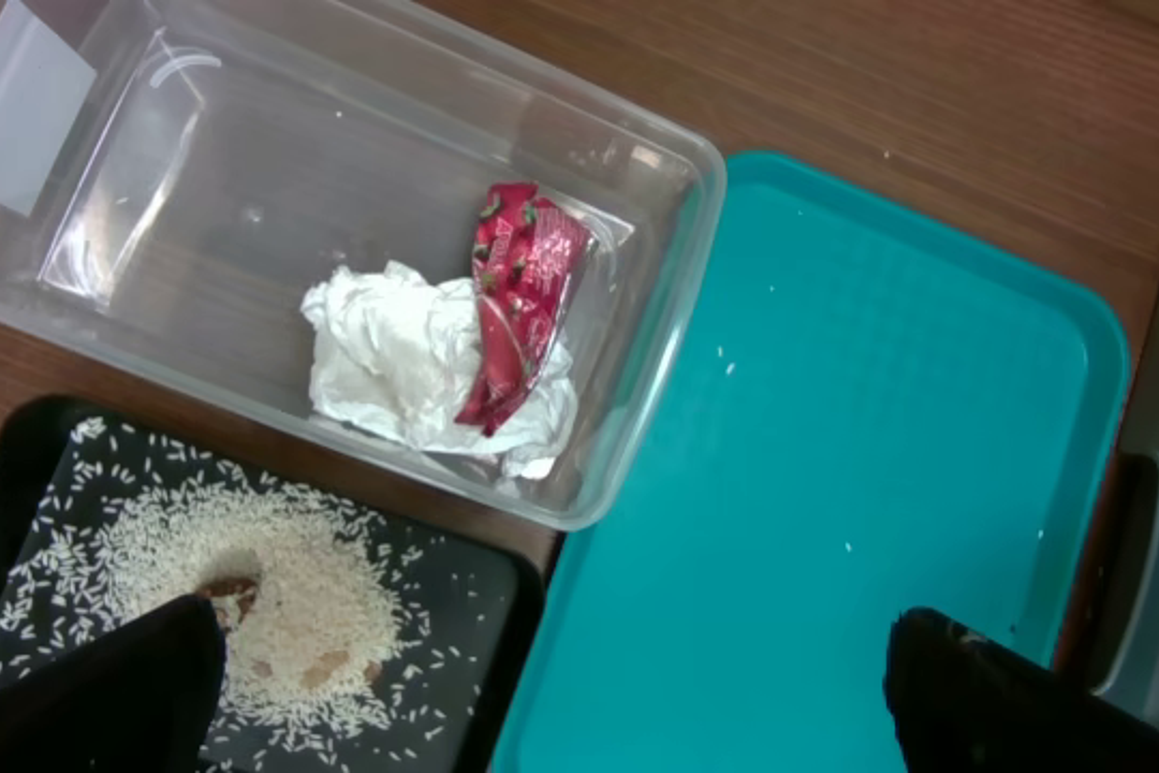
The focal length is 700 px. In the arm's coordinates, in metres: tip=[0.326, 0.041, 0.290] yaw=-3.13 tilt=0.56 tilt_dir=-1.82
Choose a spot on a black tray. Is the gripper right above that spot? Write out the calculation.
Black tray: at (33, 458)
Where the gripper would land: (475, 500)
Offset right in the image ≈ -0.222 m
Offset up in the image ≈ 0.017 m
Image right, in the arm's axes = (cos(yaw), sin(yaw)) = (cos(-3.13), sin(-3.13)) = (-1.000, -0.012)
Image up, in the arm's axes = (-sin(yaw), cos(yaw)) = (0.012, -1.000)
Move = offset right × image right + offset up × image up = -0.222 × (-1.000, -0.012) + 0.017 × (0.012, -1.000) = (0.222, -0.014) m
Goal = tip + move = (0.326, 0.041) + (0.222, -0.014) = (0.548, 0.027) m
Distance to move = √(0.222² + (-0.014)²) = 0.222 m
Lined up (within 0.02 m)? 0.222 ≥ 0.02, so no
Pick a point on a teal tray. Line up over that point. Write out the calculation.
Teal tray: at (868, 469)
Where the gripper would land: (475, 500)
Offset right in the image ≈ 0.237 m
Offset up in the image ≈ 0.014 m
Image right, in the arm's axes = (cos(yaw), sin(yaw)) = (cos(-3.13), sin(-3.13)) = (-1.000, -0.012)
Image up, in the arm's axes = (-sin(yaw), cos(yaw)) = (0.012, -1.000)
Move = offset right × image right + offset up × image up = 0.237 × (-1.000, -0.012) + 0.014 × (0.012, -1.000) = (-0.237, -0.017) m
Goal = tip + move = (0.326, 0.041) + (-0.237, -0.017) = (0.089, 0.024) m
Distance to move = √((-0.237)² + (-0.017)²) = 0.238 m
Already lined up (within 0.02 m)? 0.238 ≥ 0.02, so no
